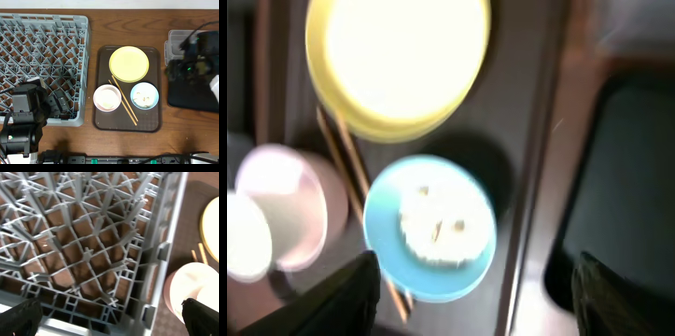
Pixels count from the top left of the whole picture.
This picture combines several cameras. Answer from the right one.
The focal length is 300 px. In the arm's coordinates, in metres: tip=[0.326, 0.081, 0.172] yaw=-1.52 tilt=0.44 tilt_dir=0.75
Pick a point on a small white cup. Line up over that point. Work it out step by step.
Small white cup: at (237, 232)
Where the gripper would land: (532, 187)
Gap right in the image ≈ -0.239 m
Gap up in the image ≈ -0.039 m
Image right, in the arm's axes = (cos(yaw), sin(yaw)) = (cos(-1.52), sin(-1.52)) = (0.051, -0.999)
Image up, in the arm's axes = (-sin(yaw), cos(yaw)) = (0.999, 0.051)
Move = gap right * image right + gap up * image up = -0.239 * (0.051, -0.999) + (-0.039) * (0.999, 0.051) = (-0.051, 0.237) m
Goal = tip + move = (0.326, 0.081) + (-0.051, 0.237) = (0.275, 0.318) m
Distance to move = sqrt((-0.051)^2 + 0.237^2) = 0.242 m
Lined up before moving (within 0.02 m)? 0.242 >= 0.02, so no
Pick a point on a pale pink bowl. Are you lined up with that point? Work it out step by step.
Pale pink bowl: at (305, 200)
Where the gripper would land: (532, 187)
Gap right in the image ≈ -0.209 m
Gap up in the image ≈ -0.017 m
Image right, in the arm's axes = (cos(yaw), sin(yaw)) = (cos(-1.52), sin(-1.52)) = (0.051, -0.999)
Image up, in the arm's axes = (-sin(yaw), cos(yaw)) = (0.999, 0.051)
Move = gap right * image right + gap up * image up = -0.209 * (0.051, -0.999) + (-0.017) * (0.999, 0.051) = (-0.028, 0.208) m
Goal = tip + move = (0.326, 0.081) + (-0.028, 0.208) = (0.298, 0.289) m
Distance to move = sqrt((-0.028)^2 + 0.208^2) = 0.210 m
Lined up (within 0.02 m)? 0.210 >= 0.02, so no
